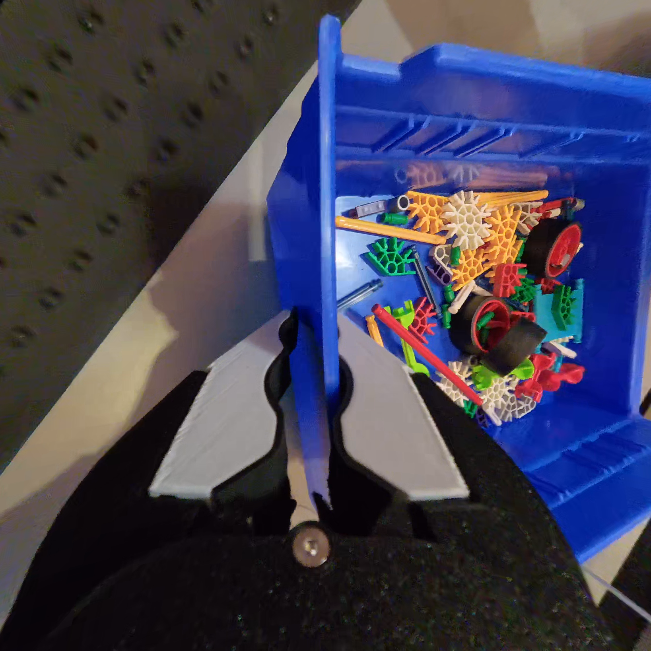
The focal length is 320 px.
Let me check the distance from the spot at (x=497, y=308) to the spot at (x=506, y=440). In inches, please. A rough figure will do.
approximately 4 inches

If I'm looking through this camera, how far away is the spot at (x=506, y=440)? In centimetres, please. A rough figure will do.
approximately 25 centimetres

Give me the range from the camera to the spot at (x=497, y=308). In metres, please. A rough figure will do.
approximately 0.23 metres

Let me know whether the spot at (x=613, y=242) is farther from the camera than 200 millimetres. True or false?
true

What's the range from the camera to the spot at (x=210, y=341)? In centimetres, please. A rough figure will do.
approximately 19 centimetres

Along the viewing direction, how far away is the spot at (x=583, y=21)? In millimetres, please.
approximately 272 millimetres

